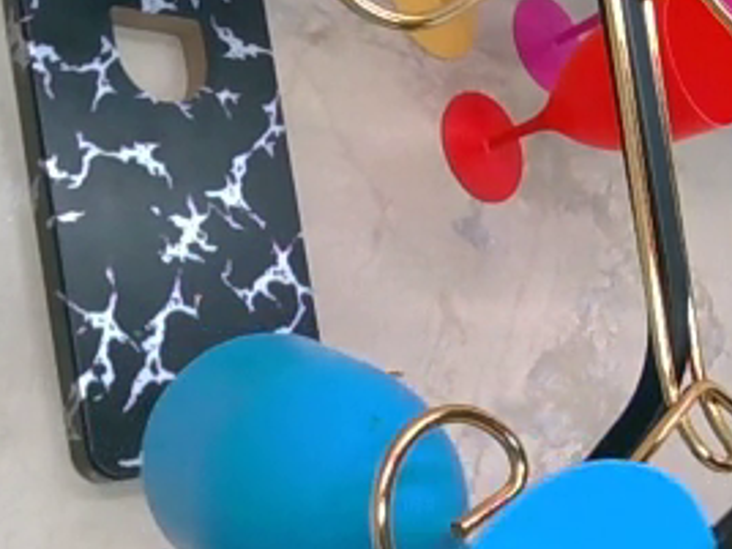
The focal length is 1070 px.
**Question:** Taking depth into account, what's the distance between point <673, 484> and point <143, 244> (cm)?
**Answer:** Approx. 34.1 centimeters

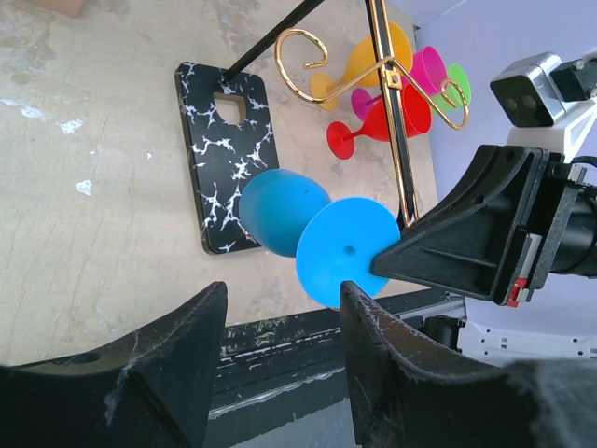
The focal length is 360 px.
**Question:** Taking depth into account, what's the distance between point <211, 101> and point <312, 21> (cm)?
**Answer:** Approx. 32.7 centimeters

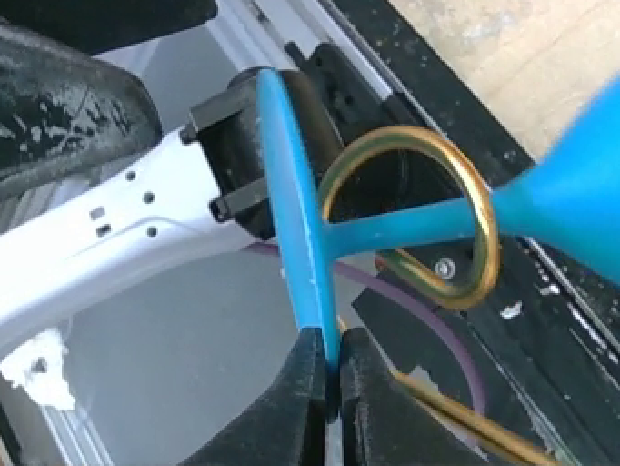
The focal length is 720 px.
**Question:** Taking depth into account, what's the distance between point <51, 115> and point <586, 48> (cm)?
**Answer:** Approx. 35.2 centimeters

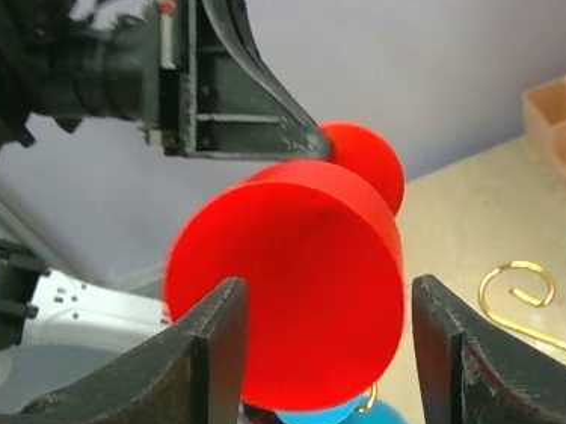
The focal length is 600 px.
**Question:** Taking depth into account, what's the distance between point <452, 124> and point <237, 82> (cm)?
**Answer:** Approx. 61.9 centimeters

